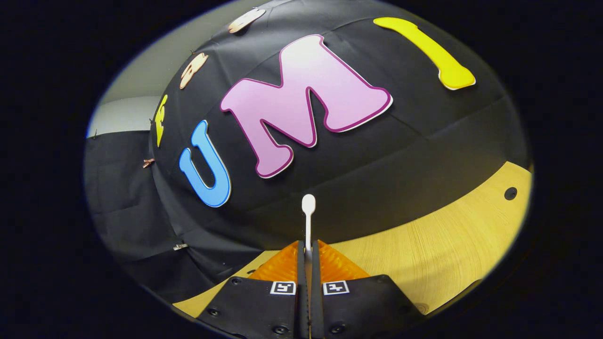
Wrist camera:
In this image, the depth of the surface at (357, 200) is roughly 36.4 centimetres.
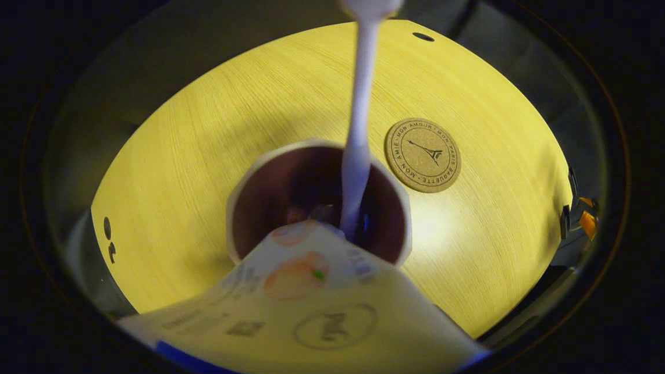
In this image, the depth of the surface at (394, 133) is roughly 18.3 centimetres.
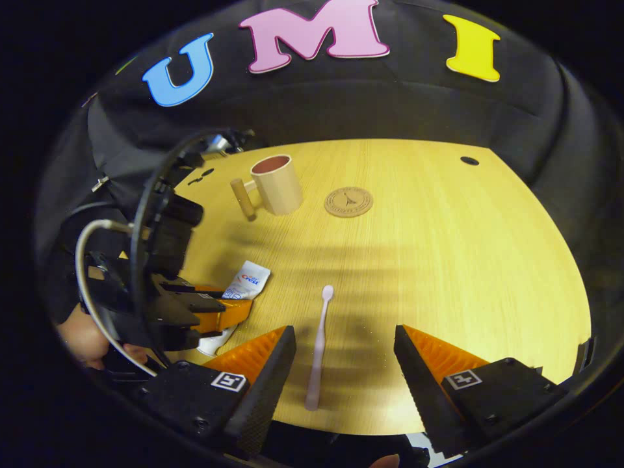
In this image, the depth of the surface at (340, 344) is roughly 20.7 centimetres.
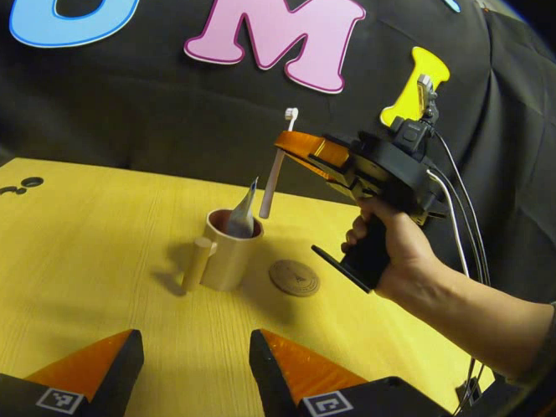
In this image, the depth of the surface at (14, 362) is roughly 12.4 centimetres.
